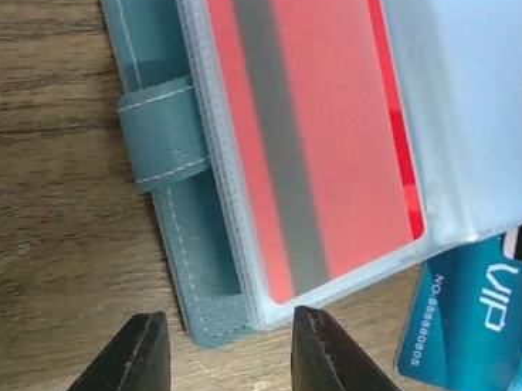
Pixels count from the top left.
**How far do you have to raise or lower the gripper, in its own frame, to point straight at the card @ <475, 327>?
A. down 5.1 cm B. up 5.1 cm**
A.

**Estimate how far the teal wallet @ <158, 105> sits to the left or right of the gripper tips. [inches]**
left 0.6 in

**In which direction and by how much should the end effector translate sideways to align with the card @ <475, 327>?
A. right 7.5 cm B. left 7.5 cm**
A.

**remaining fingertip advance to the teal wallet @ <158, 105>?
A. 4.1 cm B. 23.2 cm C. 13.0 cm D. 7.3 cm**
A.

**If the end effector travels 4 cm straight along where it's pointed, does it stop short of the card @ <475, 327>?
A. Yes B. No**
A.

